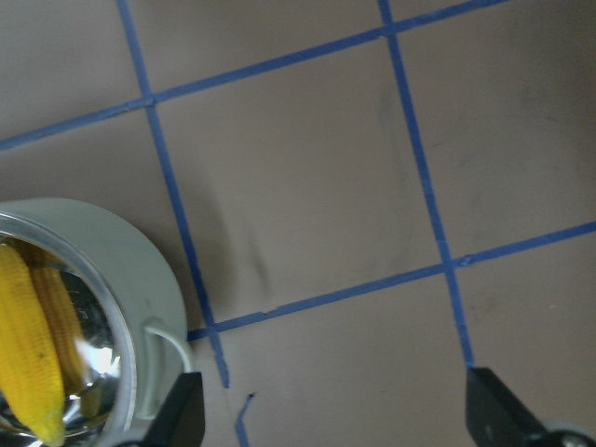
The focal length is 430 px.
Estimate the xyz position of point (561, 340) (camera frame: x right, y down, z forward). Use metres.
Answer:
(0.265, 0.117, 0.435)

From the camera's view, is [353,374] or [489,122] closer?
[489,122]

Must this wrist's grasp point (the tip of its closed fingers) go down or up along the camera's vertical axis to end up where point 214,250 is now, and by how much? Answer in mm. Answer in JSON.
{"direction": "up", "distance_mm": 33}

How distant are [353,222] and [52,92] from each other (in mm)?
318

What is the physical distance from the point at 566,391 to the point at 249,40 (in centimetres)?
47.3

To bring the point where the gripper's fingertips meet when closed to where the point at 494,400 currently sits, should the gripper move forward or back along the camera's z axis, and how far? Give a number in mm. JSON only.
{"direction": "back", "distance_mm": 37}

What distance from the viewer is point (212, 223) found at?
428mm

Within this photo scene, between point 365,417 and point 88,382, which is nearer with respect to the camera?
point 88,382

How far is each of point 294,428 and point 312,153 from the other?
0.283 metres

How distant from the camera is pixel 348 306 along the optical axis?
435 millimetres

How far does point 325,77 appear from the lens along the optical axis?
16.26 inches

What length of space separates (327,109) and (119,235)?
0.221m

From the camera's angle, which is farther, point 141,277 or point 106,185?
point 106,185

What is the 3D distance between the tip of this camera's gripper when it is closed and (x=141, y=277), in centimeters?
23.5

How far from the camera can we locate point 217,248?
1.412 feet

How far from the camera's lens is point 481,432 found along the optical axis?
0.436 ft

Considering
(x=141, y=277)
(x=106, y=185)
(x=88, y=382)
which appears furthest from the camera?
(x=106, y=185)

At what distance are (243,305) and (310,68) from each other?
0.242 metres

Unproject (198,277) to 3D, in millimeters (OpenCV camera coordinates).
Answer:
(-101, 52, 434)

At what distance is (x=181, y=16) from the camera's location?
0.409 meters

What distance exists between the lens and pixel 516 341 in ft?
1.430

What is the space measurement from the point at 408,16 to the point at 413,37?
0.066ft

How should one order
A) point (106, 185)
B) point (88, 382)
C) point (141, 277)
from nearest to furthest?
1. point (141, 277)
2. point (88, 382)
3. point (106, 185)

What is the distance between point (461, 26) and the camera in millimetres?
406

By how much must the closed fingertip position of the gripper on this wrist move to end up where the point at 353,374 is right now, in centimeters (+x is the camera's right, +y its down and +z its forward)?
(4.3, 9.5, 28.1)

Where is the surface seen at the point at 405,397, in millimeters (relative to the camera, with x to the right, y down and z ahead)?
(109, 177, 443)

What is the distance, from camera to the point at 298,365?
441 millimetres
